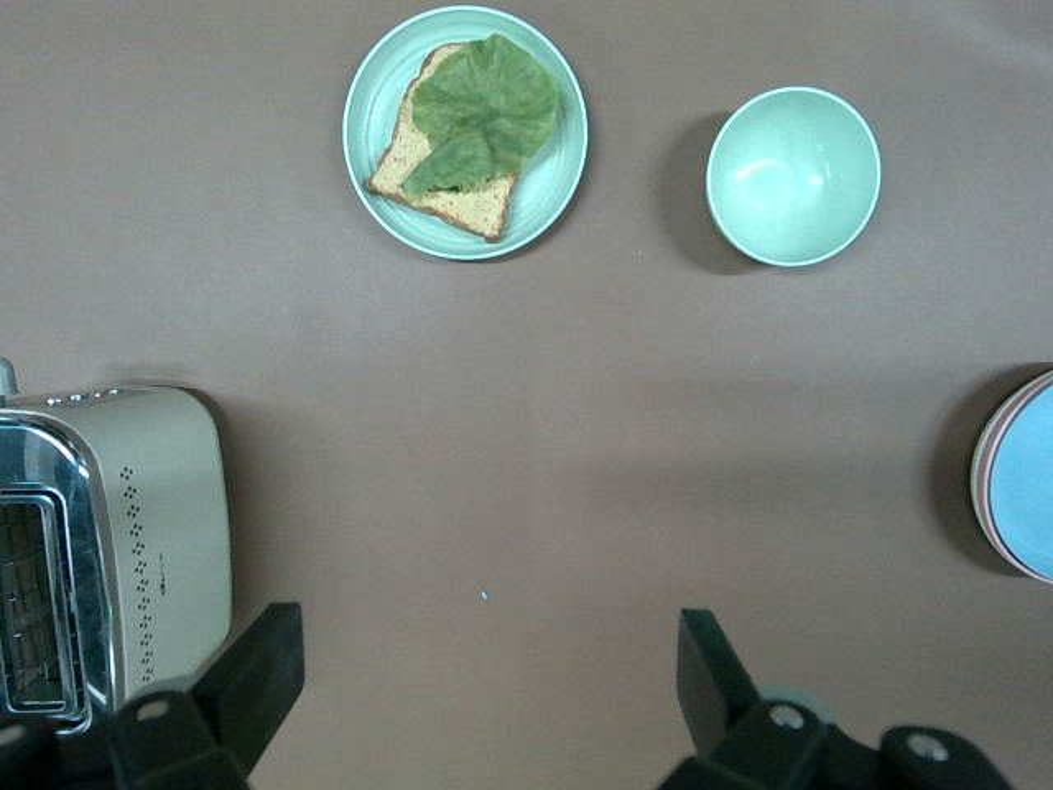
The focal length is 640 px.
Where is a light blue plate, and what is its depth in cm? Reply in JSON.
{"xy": [547, 188], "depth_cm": 53.4}
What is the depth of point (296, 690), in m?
0.152
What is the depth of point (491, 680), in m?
0.595
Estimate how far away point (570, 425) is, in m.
0.567
